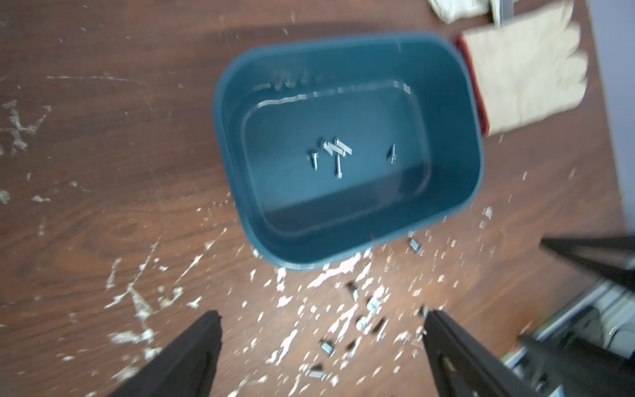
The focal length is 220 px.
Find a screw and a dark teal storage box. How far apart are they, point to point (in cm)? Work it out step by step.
Screw: at (338, 159), depth ≈ 24.9 cm
Dark teal storage box: at (378, 91), depth ≈ 26.4 cm
Difference in the image plane ≈ 9.1 cm
Depth difference = 26.4 - 24.9 = 1.5 cm
Straight-line distance = √(difference in the image plane² + depth difference²) = √(9.1² + 1.5²) = 9.2 cm
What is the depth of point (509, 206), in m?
0.334
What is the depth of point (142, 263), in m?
0.198
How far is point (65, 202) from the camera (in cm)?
18.2
